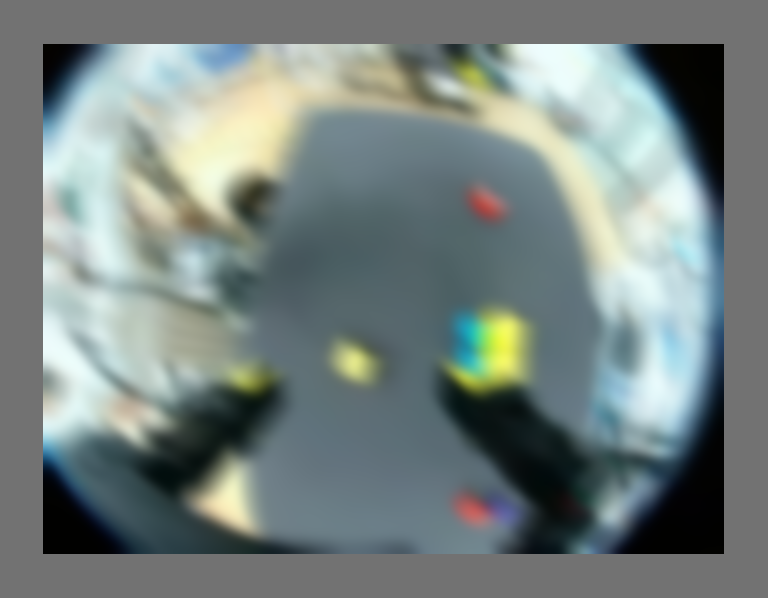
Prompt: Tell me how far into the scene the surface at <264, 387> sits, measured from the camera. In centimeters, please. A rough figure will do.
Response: 9

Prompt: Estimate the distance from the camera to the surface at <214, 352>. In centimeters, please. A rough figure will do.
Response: 53

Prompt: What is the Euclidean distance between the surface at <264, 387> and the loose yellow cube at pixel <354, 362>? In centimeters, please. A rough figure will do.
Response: 15

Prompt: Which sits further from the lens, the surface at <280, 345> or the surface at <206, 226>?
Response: surface at <206, 226>

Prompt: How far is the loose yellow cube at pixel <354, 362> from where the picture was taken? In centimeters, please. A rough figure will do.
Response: 23

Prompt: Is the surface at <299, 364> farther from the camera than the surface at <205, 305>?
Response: no

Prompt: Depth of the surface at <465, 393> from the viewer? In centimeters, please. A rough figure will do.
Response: 8

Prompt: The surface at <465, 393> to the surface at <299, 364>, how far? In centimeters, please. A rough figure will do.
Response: 22

